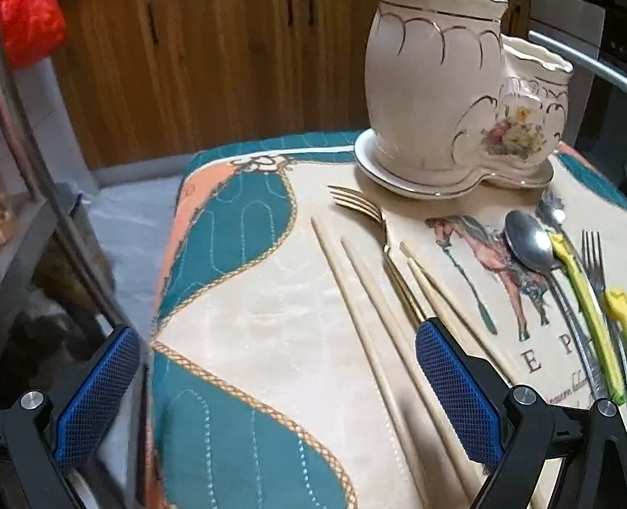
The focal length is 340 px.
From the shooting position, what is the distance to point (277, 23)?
2.718 ft

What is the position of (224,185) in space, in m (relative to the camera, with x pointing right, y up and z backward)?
(-0.066, 0.051, -0.248)

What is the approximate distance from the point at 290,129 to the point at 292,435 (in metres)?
1.090

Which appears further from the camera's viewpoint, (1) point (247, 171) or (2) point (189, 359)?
(1) point (247, 171)

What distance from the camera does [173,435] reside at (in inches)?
4.93

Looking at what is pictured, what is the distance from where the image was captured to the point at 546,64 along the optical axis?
6.53 inches

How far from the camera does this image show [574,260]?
0.645 feet

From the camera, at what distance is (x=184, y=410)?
0.134m

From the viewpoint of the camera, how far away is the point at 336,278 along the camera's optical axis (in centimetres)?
19.4

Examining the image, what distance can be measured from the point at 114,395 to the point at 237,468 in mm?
64

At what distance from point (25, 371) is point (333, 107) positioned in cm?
111.9

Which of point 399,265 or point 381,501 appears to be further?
point 399,265

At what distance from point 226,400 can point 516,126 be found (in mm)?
243

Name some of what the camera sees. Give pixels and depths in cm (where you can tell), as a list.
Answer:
- steel spoon [529,245]: 19.9 cm
- cream double-pot ceramic utensil holder [452,96]: 16.8 cm
- gold fork [387,240]: 21.3 cm
- steel fork [594,257]
- patterned cloth [279,318]: 17.4 cm

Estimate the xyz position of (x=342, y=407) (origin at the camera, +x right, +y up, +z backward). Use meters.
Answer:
(0.014, -0.068, -0.142)

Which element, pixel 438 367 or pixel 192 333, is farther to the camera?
pixel 192 333

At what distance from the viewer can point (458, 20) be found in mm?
141

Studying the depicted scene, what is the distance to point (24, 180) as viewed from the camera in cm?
29.7
